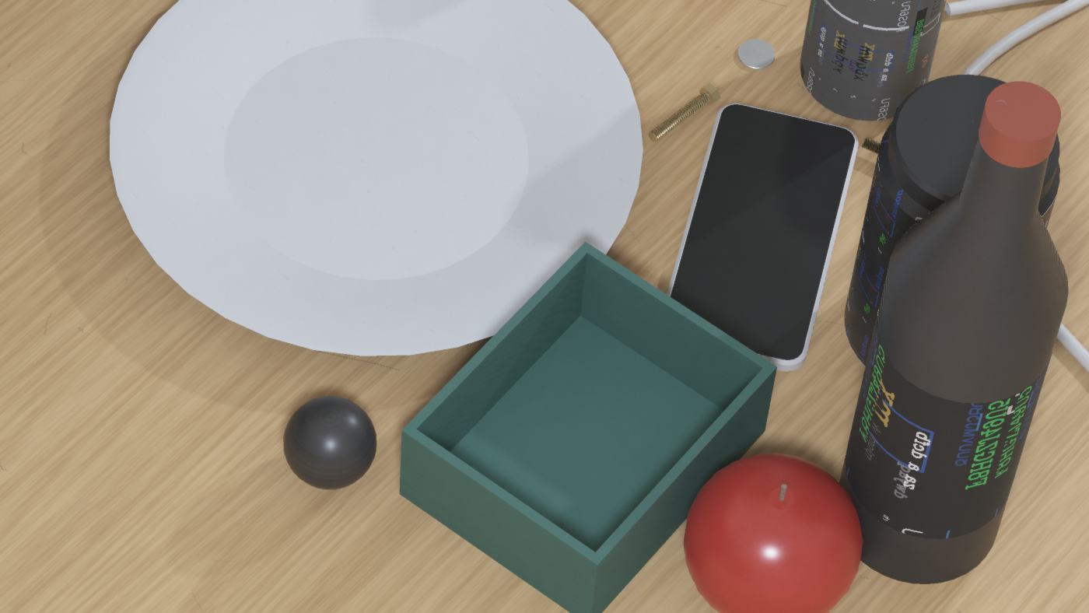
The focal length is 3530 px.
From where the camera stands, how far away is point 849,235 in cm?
172.3

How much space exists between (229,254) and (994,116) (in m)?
0.446

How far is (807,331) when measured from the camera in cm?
167.9

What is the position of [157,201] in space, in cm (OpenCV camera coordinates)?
(-18.6, -5.1, 169.4)

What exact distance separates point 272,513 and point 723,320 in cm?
23.6

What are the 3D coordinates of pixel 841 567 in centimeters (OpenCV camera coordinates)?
(13.0, 11.5, 155.2)

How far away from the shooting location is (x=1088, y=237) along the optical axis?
5.677ft

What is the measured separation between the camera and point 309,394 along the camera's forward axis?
1.654m

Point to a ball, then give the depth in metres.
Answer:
(330, 443), 1.592 metres

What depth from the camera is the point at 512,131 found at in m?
1.744

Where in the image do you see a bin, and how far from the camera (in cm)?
(585, 431), 164.6 cm

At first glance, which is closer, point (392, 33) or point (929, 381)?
point (929, 381)

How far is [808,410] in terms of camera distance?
5.457 ft

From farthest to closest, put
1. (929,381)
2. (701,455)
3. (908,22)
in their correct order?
(908,22) → (701,455) → (929,381)

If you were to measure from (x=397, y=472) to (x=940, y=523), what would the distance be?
9.94 inches

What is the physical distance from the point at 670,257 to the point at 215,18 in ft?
0.854

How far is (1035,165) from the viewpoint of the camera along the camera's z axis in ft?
4.580

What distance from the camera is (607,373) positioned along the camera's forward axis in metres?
1.666

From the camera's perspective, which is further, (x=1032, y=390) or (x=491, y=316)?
(x=491, y=316)
